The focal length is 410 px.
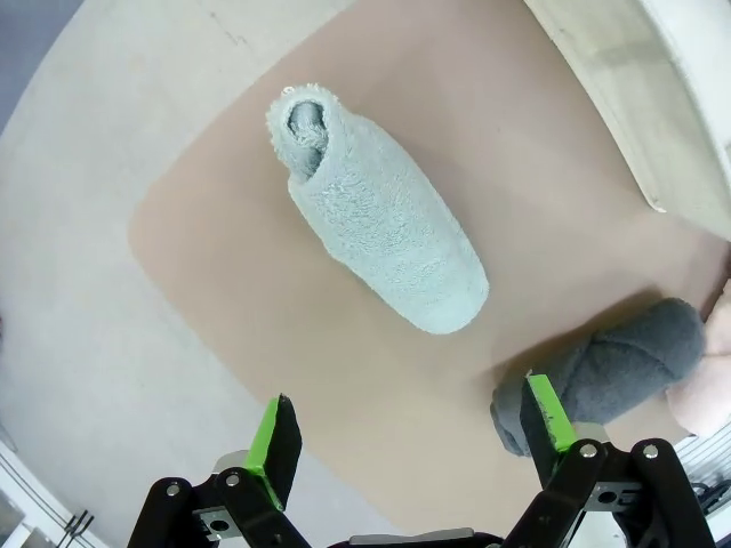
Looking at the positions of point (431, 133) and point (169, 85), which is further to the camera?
point (169, 85)

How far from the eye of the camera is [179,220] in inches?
13.98

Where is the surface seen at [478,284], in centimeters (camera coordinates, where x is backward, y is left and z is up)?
(-31.1, -8.9, -0.5)

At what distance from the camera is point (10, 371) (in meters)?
1.806

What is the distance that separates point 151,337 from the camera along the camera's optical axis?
1.505m

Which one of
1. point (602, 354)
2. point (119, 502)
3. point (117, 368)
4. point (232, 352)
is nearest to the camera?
point (602, 354)

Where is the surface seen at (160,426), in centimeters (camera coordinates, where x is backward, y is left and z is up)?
(-169.9, 94.8, -69.5)

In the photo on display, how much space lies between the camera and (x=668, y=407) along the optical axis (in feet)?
1.200

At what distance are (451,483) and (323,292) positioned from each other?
0.901ft

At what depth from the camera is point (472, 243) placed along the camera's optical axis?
33.1 centimetres

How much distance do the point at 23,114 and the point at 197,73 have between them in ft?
3.022

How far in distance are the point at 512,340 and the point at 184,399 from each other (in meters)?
1.599

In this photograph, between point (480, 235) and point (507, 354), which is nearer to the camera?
point (480, 235)

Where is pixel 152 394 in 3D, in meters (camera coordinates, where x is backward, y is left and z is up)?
(-1.624, 0.930, -0.515)

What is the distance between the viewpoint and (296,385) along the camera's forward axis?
0.405m

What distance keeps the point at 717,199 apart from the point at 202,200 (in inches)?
15.45

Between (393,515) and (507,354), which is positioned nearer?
(507,354)

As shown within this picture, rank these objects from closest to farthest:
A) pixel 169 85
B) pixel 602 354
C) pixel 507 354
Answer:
pixel 602 354 < pixel 507 354 < pixel 169 85

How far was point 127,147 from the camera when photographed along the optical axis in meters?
1.226

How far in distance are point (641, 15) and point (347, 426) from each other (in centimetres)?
42.8

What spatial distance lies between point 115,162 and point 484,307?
140.2 cm

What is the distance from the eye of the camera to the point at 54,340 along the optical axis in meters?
1.620

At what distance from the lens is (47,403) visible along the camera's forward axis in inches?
72.00
